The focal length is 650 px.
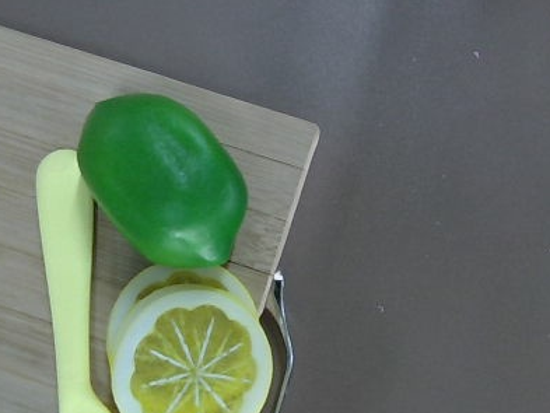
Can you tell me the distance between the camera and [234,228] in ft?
0.753

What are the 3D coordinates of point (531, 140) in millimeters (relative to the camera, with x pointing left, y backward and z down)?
(-111, -282, -28)

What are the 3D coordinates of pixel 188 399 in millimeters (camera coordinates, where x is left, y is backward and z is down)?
(31, -232, 70)

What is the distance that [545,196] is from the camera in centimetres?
27.8

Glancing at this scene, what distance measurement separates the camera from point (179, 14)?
0.292 meters

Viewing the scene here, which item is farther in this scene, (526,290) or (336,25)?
(336,25)

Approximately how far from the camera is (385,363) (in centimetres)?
26.5

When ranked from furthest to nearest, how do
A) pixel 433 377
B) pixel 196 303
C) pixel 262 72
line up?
1. pixel 262 72
2. pixel 433 377
3. pixel 196 303

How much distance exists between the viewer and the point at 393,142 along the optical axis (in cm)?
28.2

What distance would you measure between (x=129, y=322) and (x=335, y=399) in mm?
90

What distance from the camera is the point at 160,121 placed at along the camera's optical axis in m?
0.224

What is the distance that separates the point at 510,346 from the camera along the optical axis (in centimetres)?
26.6

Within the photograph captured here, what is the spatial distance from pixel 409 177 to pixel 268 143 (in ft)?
0.208

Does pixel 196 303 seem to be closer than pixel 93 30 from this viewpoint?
Yes

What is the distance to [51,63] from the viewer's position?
274mm

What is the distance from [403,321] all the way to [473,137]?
0.280 feet

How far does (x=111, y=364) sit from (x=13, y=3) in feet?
0.553

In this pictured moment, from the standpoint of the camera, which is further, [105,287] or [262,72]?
[262,72]

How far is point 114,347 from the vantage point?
23.8cm

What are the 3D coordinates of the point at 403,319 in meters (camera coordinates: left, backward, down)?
(-0.054, -0.268, 0.047)

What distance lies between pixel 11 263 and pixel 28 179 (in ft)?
0.114

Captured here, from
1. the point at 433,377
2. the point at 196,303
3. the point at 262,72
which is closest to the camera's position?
the point at 196,303

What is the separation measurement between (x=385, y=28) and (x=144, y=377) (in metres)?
0.181
